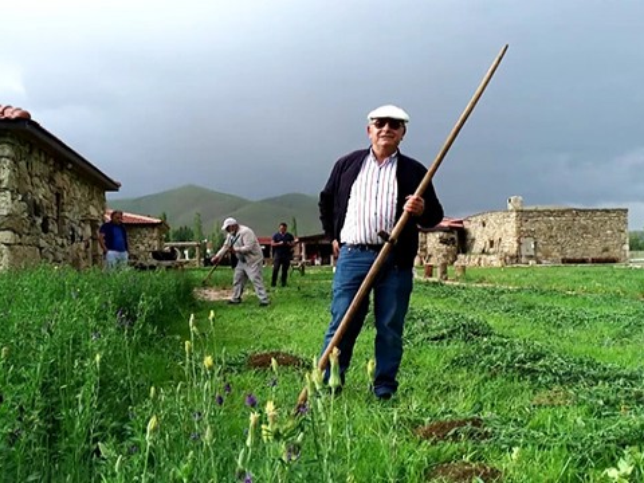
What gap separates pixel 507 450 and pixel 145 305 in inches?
144

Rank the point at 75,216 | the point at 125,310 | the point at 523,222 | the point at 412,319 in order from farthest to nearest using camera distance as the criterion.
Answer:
the point at 523,222
the point at 75,216
the point at 412,319
the point at 125,310

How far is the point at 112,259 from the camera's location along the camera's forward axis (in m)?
11.3

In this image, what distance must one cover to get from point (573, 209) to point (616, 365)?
3544 cm

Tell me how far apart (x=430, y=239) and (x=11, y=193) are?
3255cm

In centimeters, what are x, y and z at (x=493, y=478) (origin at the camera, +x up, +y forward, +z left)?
(-101, 276, -73)

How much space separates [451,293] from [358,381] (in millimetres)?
9721

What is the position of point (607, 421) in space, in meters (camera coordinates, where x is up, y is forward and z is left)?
(-0.97, 3.48, -1.53)

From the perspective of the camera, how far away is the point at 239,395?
14.2 ft

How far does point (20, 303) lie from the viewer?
472 cm

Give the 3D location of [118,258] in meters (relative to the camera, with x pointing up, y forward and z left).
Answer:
(-0.30, 11.37, 3.63)

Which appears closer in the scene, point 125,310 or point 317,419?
point 317,419

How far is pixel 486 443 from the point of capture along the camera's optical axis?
3182 millimetres

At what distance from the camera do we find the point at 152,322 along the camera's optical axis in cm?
723

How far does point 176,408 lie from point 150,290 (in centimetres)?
549

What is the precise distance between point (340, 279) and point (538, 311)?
21.3ft

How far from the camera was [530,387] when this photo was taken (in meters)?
4.58

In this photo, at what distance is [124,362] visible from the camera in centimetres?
404

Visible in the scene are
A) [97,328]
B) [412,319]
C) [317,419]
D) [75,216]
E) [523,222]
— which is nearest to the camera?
[317,419]

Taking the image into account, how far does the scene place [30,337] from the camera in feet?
11.4

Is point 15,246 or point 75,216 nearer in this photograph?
point 15,246

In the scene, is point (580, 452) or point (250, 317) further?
point (250, 317)

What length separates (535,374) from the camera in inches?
193
